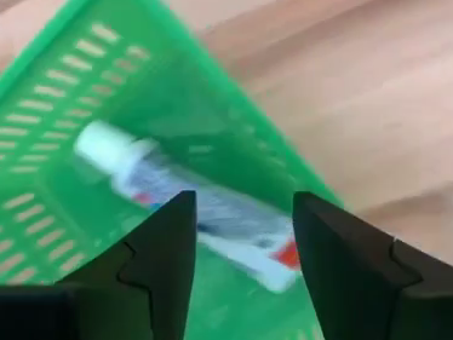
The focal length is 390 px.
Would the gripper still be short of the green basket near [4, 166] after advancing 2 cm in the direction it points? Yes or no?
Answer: yes
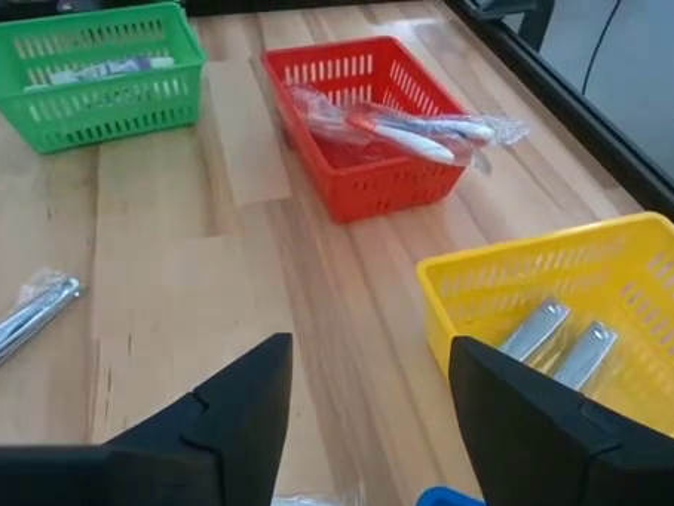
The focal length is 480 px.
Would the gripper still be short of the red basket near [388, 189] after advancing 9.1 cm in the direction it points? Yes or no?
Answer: yes
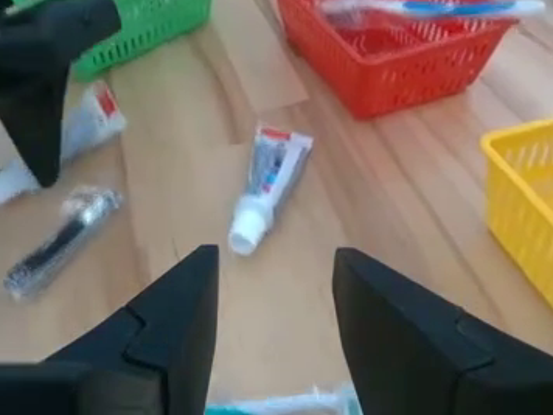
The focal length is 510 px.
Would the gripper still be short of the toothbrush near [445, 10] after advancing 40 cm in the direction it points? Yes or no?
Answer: no
